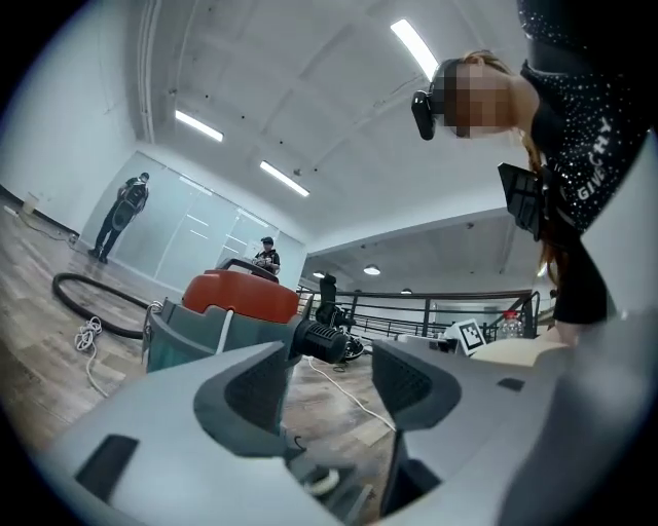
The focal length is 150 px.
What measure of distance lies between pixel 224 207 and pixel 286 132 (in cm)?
234.3

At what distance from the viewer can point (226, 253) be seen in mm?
3301

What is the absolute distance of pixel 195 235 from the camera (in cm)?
284.6

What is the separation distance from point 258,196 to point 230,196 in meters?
0.770

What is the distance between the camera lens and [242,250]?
11.668 feet

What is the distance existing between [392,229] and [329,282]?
1.575 m

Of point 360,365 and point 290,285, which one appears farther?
point 290,285

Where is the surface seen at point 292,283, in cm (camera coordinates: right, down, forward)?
(-107.9, 57.7, 446.2)

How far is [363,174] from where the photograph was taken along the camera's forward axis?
3566mm

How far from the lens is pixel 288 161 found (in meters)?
3.601

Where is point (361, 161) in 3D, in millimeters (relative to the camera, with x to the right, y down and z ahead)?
(767, -2434, 3277)

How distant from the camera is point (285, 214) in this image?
4478 mm

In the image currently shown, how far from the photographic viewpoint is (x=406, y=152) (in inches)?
106.69

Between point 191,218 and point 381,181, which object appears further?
point 381,181

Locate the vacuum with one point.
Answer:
[221,308]

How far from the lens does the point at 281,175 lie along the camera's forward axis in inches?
118.54

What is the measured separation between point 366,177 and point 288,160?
2.089 m

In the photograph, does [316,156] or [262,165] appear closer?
[262,165]
